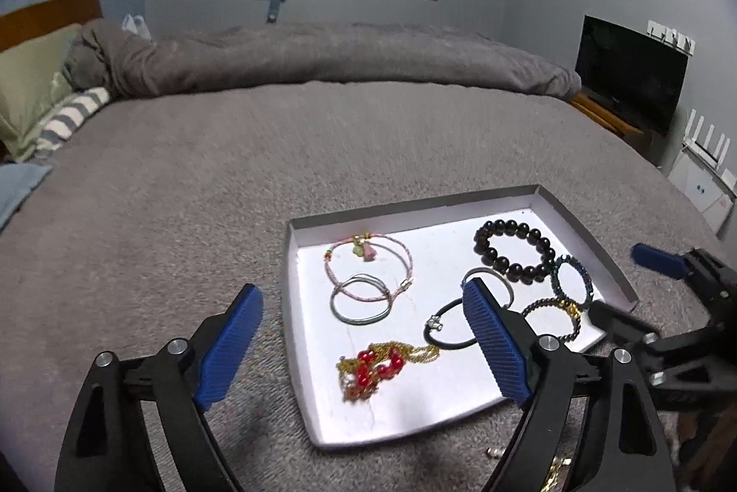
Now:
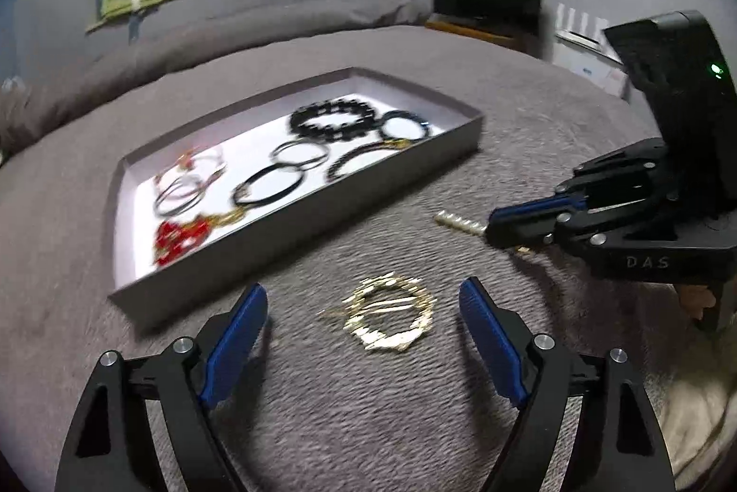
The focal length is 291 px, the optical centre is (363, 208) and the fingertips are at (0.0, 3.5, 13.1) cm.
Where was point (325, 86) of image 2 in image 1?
[509, 198]
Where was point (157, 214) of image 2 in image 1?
[338, 316]
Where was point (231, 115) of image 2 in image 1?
[417, 210]
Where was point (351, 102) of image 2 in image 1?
[534, 232]
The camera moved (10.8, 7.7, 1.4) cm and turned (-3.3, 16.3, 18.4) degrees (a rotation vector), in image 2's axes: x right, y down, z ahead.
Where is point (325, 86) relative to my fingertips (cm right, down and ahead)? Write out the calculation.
In image 1: (509, 198)
Lens distortion: too large to triangulate
Depth ≈ 32.2 cm
Right of the camera ≈ -4.6 cm
Down from the camera ≈ -14.4 cm
Offset = (right, down, depth) − fingertips = (-4.6, -14.4, 32.2) − (0.0, 3.5, 13.1) = (-4.6, -17.9, 19.1) cm
Between the fingers? no
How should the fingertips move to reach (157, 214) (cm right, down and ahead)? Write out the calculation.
In image 1: (338, 316)
Lens distortion: too large to triangulate
Depth ≈ 19.2 cm
Right of the camera ≈ -16.6 cm
Down from the camera ≈ 0.5 cm
Offset = (right, down, depth) − fingertips = (-16.6, 0.5, 19.2) − (0.0, 3.5, 13.1) = (-16.6, -3.0, 6.1) cm
Between the fingers? no
